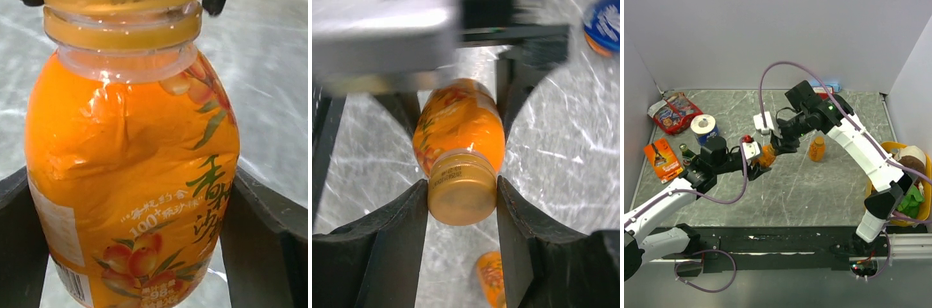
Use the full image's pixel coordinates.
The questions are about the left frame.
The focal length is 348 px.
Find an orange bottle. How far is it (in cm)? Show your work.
Position in the image: (134, 173)
Endpoints: (25, 136), (235, 116)
Span in the image = √((235 − 25)² + (136 − 116)²) = 211 px
Real span ≈ 6.0 cm
Depth = focal length × real span ÷ span in the image = 348 × 6.0 ÷ 211 = 9.9 cm
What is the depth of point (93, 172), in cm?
8.7
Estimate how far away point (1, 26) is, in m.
0.491
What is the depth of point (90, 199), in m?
0.091
